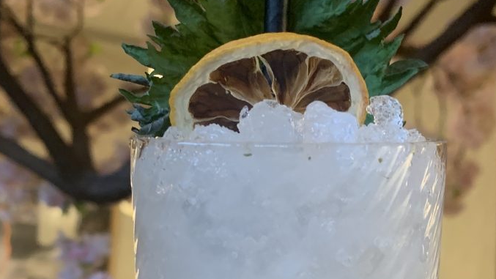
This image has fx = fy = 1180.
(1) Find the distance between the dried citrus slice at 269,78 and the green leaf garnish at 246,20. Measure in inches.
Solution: 0.9 inches.
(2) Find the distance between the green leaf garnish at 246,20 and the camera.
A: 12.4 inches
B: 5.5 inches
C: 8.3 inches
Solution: A
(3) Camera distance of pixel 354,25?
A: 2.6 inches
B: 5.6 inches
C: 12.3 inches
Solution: C
